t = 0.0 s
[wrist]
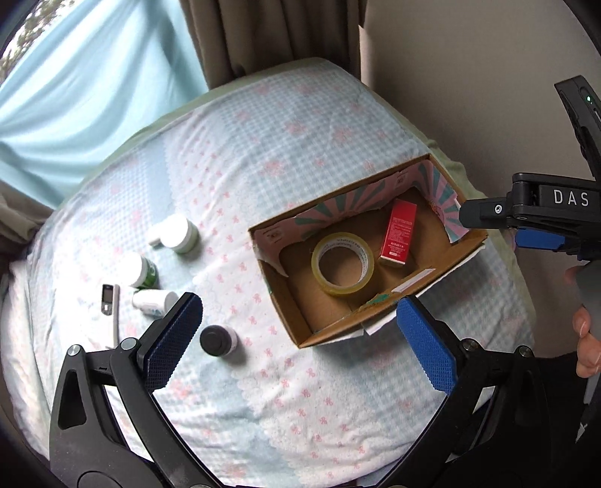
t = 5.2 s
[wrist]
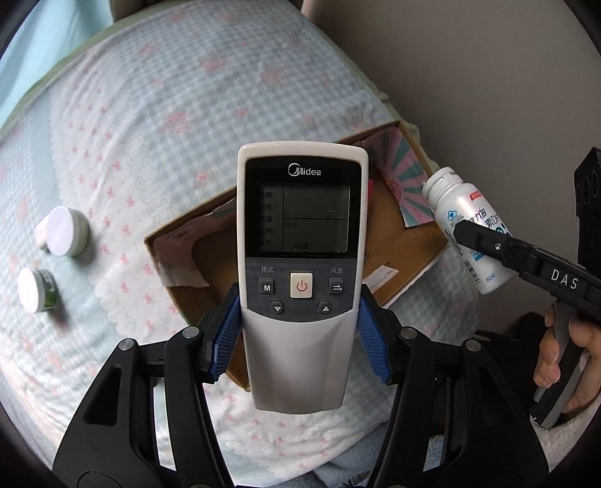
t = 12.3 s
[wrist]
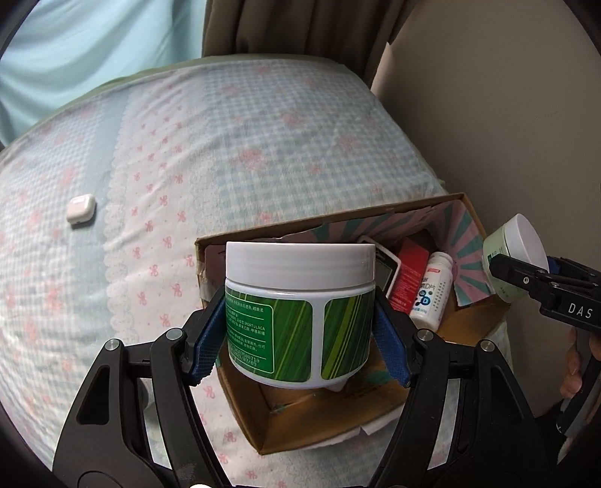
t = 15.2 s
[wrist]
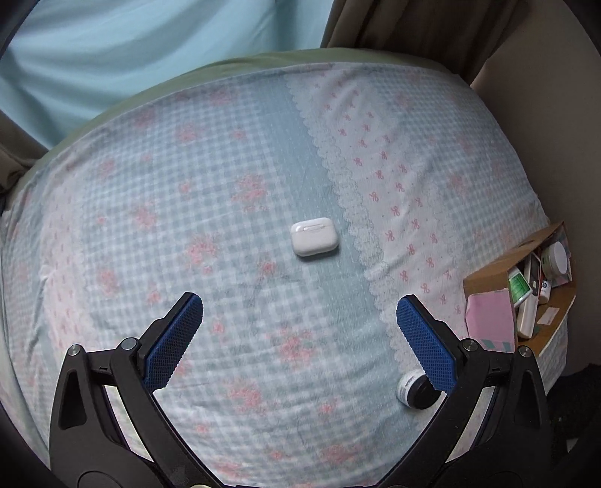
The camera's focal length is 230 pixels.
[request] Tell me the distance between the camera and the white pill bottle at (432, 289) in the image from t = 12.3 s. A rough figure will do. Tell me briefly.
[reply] Depth: 24 centimeters.
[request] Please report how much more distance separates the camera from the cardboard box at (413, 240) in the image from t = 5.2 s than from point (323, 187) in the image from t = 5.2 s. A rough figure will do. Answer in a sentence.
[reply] The cardboard box at (413, 240) in the image from t = 5.2 s sits 21 centimeters further back.
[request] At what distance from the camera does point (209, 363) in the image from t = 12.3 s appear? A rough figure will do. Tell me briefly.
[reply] Estimated at 7 centimeters.
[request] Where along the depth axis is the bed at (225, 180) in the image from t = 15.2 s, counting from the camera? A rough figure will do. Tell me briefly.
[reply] I'd say 32 centimeters.
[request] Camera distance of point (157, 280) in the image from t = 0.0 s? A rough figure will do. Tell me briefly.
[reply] Its depth is about 41 centimeters.
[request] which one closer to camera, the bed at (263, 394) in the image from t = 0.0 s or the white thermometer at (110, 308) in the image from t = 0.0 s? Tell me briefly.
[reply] The bed is the nearer one.
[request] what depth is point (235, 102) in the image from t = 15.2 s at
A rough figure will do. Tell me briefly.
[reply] 36 centimeters from the camera.
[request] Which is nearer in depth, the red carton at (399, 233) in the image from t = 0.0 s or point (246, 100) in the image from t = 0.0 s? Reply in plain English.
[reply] Closer: the red carton at (399, 233) in the image from t = 0.0 s
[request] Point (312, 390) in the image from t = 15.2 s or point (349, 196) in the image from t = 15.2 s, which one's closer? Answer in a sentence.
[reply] The closer one is point (312, 390) in the image from t = 15.2 s.
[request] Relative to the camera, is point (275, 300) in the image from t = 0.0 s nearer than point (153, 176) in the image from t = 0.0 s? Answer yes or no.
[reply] Yes.
